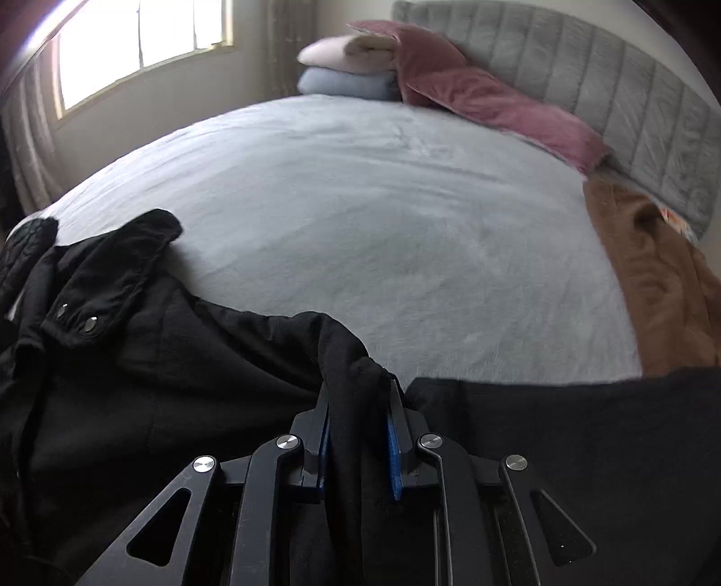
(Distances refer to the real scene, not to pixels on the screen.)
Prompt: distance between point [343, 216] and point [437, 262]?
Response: about 98 millimeters

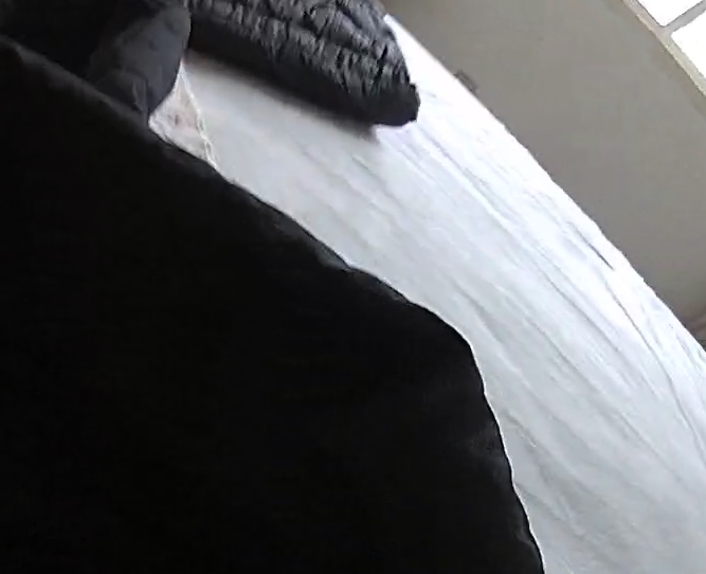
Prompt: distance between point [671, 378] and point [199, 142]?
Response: about 728 millimeters

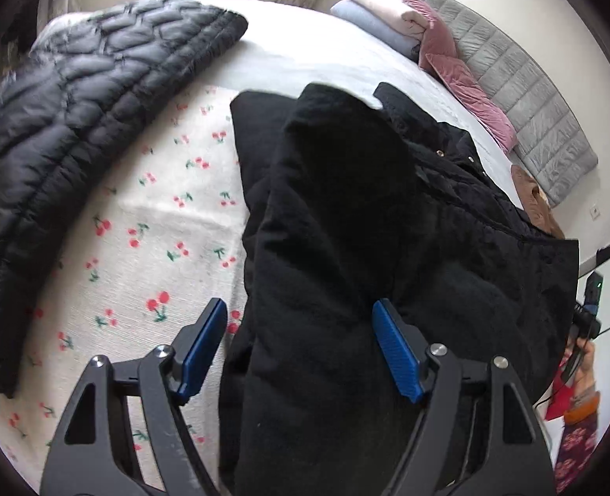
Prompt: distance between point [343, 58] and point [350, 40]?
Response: about 369 millimeters

